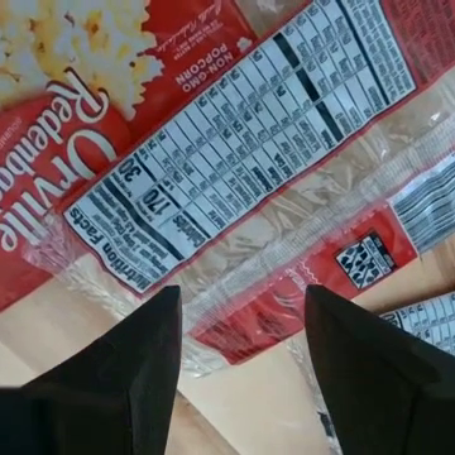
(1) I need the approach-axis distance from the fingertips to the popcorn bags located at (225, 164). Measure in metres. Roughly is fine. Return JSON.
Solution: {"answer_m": 0.03}
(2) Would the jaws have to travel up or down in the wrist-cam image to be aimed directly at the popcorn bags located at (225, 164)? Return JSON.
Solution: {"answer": "up"}
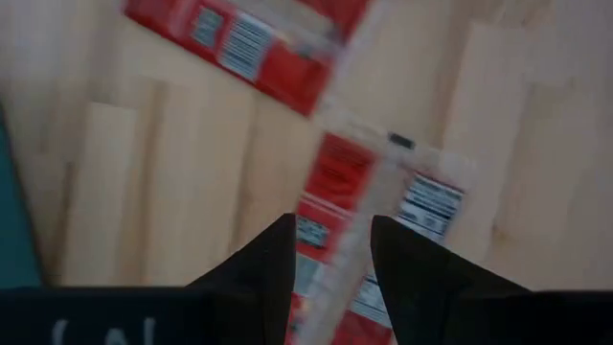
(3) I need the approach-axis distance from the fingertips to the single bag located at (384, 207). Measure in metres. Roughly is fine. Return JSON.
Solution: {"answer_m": 0.10}
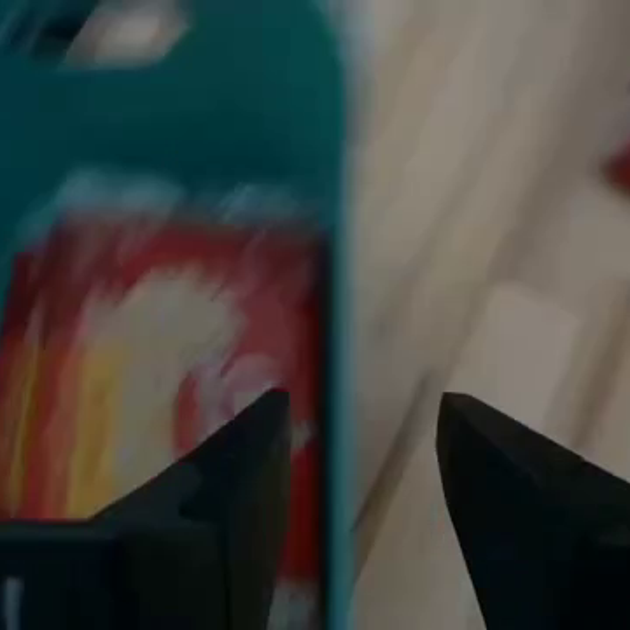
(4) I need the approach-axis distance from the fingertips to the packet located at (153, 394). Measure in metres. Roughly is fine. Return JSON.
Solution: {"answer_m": 0.08}
